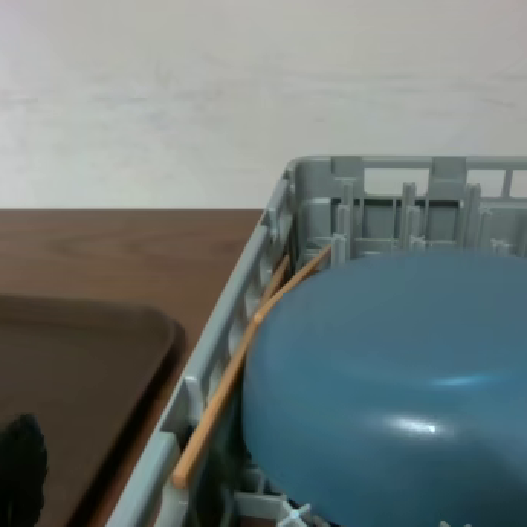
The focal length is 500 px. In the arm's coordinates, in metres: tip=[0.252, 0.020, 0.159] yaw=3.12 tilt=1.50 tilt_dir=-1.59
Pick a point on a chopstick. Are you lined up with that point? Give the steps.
Chopstick: pixel (199, 440)
Where the gripper would land if lowered straight down: below the picture
Offset right in the picture ≈ -0.038 m
Offset up in the picture ≈ 0.078 m
Picture right, in the arm's axes = (cos(yaw), sin(yaw)) = (cos(3.12), sin(3.12)) = (-1.000, 0.022)
Picture up, in the arm's axes = (-sin(yaw), cos(yaw)) = (-0.022, -1.000)
Move = offset right * picture right + offset up * picture up = -0.038 * (-1.000, 0.022) + 0.078 * (-0.022, -1.000) = (0.036, -0.079) m
Goal = tip + move = (0.252, 0.020) + (0.036, -0.079) = (0.288, -0.059) m
Distance to move = sqrt(0.036^2 + (-0.079)^2) = 0.087 m
Lined up (within 0.02 m)? 0.087 >= 0.02, so no
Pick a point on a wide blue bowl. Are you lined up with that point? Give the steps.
Wide blue bowl: pixel (416, 350)
Where the gripper would land if lowered straight down: below the picture
Offset right in the picture ≈ 0.054 m
Offset up in the picture ≈ 0.102 m
Picture right, in the arm's axes = (cos(yaw), sin(yaw)) = (cos(3.12), sin(3.12)) = (-1.000, 0.022)
Picture up, in the arm's axes = (-sin(yaw), cos(yaw)) = (-0.022, -1.000)
Move = offset right * picture right + offset up * picture up = 0.054 * (-1.000, 0.022) + 0.102 * (-0.022, -1.000) = (-0.056, -0.101) m
Goal = tip + move = (0.252, 0.020) + (-0.056, -0.101) = (0.196, -0.081) m
Distance to move = sqrt((-0.056)^2 + (-0.101)^2) = 0.115 m
Lined up (within 0.02 m)? 0.115 >= 0.02, so no
